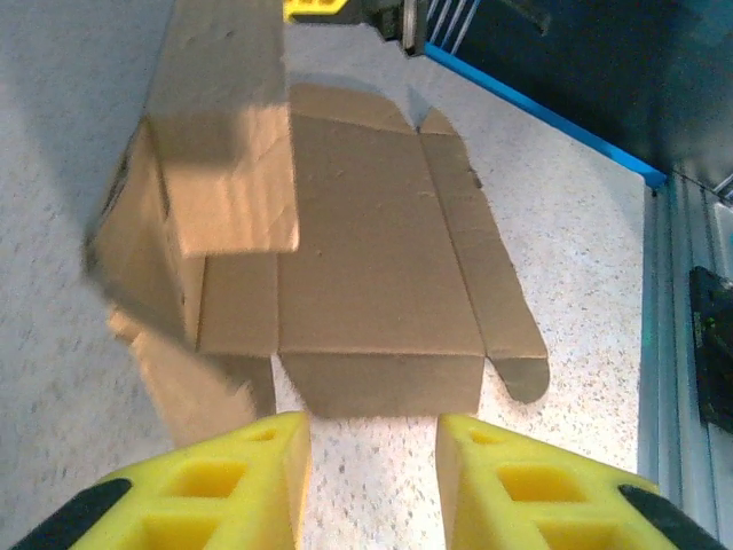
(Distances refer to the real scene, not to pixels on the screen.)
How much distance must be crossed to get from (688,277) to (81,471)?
1.861ft

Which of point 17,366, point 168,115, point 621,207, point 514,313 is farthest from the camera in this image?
point 621,207

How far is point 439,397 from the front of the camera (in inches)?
12.02

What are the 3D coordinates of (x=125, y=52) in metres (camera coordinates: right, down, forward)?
(-0.234, -0.215, 0.428)

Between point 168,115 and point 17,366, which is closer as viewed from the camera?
point 168,115

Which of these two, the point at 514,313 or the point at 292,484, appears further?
the point at 514,313

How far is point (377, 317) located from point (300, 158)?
176 millimetres

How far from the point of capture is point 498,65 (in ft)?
2.16

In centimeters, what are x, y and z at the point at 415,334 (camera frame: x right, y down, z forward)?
(3.6, 4.4, 33.1)

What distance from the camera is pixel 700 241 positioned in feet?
1.77

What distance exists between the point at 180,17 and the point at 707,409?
45.8cm

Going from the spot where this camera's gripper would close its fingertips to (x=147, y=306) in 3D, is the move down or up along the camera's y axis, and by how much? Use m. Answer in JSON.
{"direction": "up", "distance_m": 0.024}

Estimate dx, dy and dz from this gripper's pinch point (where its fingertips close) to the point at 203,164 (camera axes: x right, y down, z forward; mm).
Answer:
(-56, -71, 56)

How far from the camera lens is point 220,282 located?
0.31m

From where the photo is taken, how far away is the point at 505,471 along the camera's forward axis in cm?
7.0

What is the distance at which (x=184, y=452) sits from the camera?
7.2 cm

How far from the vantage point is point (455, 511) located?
7.2cm

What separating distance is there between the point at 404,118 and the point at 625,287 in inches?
11.60

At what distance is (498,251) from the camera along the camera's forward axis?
41.7 centimetres

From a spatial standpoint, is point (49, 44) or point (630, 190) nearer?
point (49, 44)

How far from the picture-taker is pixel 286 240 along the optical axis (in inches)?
6.56

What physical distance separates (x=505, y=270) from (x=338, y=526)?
0.843 feet

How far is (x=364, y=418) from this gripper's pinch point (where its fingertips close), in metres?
0.20

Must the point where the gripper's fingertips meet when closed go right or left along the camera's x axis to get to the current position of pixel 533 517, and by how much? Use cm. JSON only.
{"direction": "right", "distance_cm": 2.0}

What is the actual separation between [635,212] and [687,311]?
0.15 metres

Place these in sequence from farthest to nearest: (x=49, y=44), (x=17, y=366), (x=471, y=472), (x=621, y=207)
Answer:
(x=621, y=207), (x=49, y=44), (x=17, y=366), (x=471, y=472)

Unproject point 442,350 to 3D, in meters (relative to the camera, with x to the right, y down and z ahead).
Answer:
(0.056, 0.056, 0.329)
